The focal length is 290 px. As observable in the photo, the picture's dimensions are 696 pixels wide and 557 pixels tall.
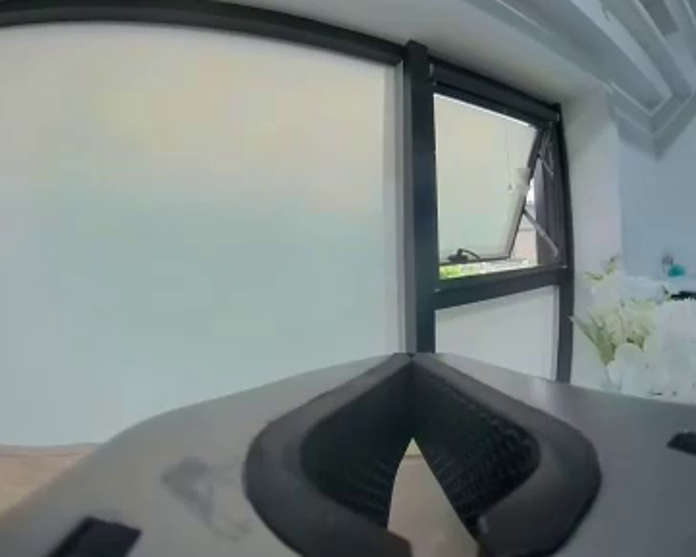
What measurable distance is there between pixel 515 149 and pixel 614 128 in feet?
1.62

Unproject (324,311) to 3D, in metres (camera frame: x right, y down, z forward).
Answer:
(-0.069, 0.098, 0.893)

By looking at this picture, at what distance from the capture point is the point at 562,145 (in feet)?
3.65

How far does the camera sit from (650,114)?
117.7 cm

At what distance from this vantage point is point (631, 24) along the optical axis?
55.3 centimetres

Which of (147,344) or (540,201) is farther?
(540,201)

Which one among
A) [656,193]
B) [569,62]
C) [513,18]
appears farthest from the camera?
[656,193]

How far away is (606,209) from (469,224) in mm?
662

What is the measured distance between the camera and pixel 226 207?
76.1cm

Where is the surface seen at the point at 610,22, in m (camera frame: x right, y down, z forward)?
(1.059, -1.018, 0.593)

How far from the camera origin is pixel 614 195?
93.5cm

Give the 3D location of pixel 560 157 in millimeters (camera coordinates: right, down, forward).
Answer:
(1055, -576, 1128)

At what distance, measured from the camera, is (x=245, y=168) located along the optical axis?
29.95 inches

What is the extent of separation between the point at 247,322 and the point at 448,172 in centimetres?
90.9

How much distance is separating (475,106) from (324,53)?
2.167 feet

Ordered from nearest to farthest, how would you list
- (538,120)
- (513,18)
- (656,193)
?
1. (513,18)
2. (538,120)
3. (656,193)

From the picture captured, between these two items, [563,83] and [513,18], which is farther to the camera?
[563,83]

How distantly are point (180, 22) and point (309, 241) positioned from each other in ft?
2.48

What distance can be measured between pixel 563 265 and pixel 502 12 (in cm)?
115.9

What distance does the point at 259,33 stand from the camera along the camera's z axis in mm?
681

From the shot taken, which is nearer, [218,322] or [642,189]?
[218,322]

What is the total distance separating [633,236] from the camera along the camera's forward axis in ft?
3.40

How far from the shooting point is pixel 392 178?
2.994 ft
